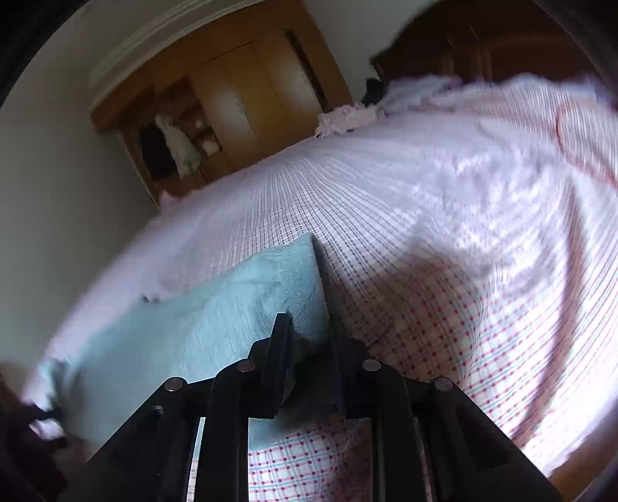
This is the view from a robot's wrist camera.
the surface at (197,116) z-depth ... 104in
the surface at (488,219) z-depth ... 6in
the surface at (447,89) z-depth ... 28in
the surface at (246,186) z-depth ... 27in
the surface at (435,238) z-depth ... 7in
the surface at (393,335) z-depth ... 5in
